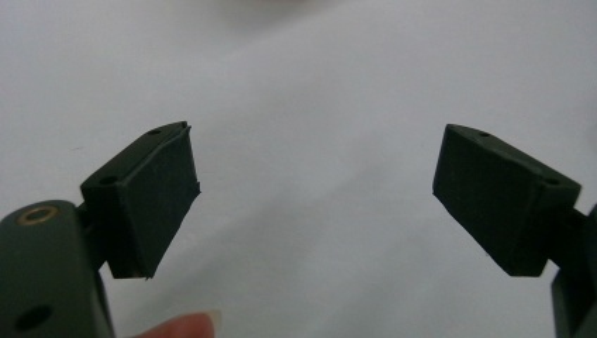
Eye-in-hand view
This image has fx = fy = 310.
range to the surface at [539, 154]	158 millimetres
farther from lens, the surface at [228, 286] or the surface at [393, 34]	the surface at [393, 34]
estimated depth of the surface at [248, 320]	110 millimetres
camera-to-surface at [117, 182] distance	63 millimetres
